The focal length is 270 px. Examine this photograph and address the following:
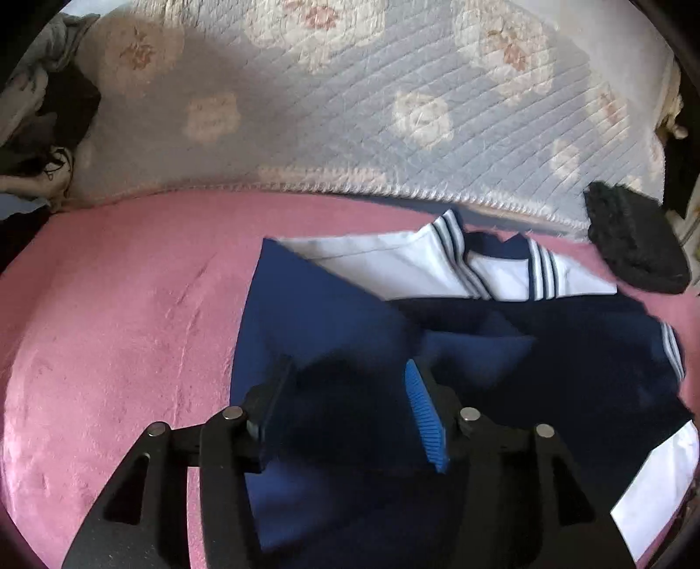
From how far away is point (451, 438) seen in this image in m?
0.070

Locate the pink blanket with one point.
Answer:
(110, 333)

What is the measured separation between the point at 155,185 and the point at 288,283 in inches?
11.55

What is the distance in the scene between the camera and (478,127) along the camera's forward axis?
0.309 m

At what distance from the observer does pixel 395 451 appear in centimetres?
11.6

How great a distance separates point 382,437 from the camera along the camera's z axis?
0.394 ft

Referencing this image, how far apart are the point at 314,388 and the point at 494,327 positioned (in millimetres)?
134

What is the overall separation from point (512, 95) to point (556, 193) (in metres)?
0.190

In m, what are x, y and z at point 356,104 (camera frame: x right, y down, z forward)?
(0.011, -0.250, 0.296)

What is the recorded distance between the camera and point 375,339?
15.2 cm

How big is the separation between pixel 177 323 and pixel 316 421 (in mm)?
110

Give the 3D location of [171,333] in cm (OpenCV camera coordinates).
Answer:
(-11.4, 2.6, 14.5)

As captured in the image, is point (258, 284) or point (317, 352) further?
point (258, 284)

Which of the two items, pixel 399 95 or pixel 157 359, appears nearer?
pixel 157 359

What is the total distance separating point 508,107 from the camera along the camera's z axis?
28.8 cm

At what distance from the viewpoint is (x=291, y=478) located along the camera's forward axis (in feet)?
0.333

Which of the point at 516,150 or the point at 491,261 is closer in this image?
the point at 491,261

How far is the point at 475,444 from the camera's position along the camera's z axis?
0.208 feet
